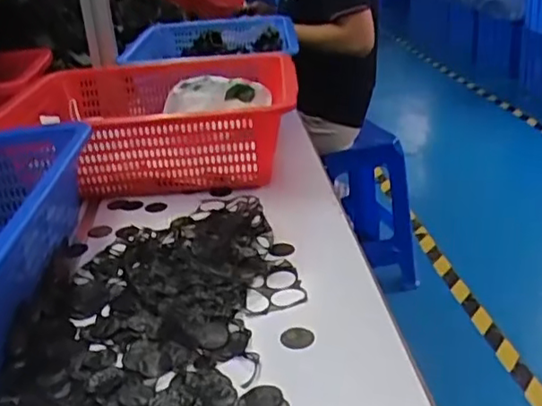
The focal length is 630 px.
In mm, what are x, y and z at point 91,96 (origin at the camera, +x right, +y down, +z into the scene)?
(-278, -166, 975)

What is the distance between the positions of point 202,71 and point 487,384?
100.5 cm

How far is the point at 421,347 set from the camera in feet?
5.107

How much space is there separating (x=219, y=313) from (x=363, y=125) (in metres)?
1.208

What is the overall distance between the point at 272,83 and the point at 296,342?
470 mm

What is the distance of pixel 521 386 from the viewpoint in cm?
147.1

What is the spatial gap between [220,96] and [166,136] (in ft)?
0.557

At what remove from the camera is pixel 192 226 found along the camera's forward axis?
2.350 ft

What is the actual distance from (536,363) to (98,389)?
4.392 feet

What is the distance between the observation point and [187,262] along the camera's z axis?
0.634 meters

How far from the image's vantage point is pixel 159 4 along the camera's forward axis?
1410 mm

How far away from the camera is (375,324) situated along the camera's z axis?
0.559 m

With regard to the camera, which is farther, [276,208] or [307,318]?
[276,208]

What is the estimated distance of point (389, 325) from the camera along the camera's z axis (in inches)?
21.65

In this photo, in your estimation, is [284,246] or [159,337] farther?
[284,246]

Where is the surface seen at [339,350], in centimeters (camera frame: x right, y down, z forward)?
(5.7, 12.3, 52.8)

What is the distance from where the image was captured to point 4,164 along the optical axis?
2.344 ft

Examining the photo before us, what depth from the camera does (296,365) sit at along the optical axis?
507 millimetres

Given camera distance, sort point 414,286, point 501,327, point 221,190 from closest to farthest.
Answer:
point 221,190
point 501,327
point 414,286

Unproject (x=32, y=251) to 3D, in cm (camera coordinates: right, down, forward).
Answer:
(-22.3, 4.6, 58.8)

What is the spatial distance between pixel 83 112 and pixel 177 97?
6.83 inches

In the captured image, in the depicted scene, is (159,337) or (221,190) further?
(221,190)

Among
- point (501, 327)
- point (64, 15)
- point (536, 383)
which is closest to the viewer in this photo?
point (64, 15)
